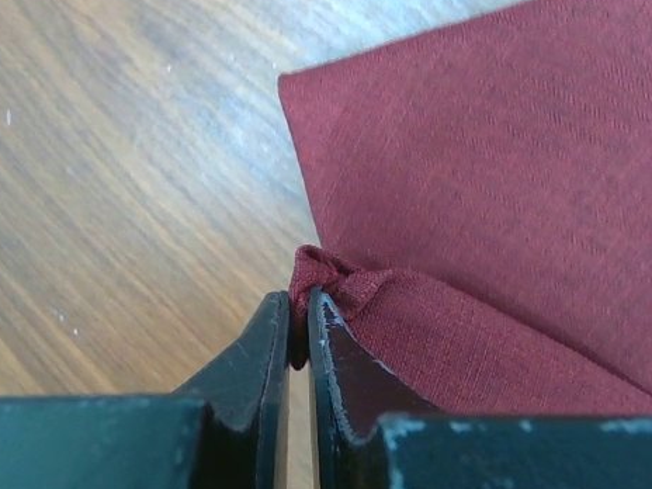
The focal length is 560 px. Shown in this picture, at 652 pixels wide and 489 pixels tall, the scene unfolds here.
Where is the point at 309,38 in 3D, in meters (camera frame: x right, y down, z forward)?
(-0.006, -0.072, 0.193)

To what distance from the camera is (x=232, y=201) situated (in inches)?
8.56

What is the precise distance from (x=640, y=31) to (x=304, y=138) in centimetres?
10.2

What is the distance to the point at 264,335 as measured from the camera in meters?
0.11

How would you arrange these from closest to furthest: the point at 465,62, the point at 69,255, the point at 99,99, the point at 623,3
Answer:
the point at 623,3 → the point at 465,62 → the point at 99,99 → the point at 69,255

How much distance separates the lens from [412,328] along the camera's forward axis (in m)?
0.19

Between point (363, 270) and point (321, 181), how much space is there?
0.03 metres

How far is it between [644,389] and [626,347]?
1.5 centimetres

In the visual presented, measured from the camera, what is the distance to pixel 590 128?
16.9cm

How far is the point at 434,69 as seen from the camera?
0.17 metres

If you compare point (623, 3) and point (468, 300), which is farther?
point (468, 300)

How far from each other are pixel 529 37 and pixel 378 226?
7.5 centimetres

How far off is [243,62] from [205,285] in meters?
0.09

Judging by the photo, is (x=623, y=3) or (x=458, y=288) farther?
(x=458, y=288)

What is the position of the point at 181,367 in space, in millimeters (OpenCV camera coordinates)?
(-64, 55, 245)

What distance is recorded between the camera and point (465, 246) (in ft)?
0.62

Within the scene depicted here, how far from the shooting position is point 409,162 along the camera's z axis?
184 millimetres

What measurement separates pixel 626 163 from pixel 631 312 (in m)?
0.05

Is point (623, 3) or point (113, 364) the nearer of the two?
point (623, 3)

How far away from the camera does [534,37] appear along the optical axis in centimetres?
16.3

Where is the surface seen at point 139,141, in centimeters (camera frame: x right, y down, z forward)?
(-7.7, -4.3, 22.6)

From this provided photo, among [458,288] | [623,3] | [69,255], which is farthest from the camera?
[69,255]

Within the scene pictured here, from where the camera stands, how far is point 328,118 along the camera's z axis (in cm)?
18.3
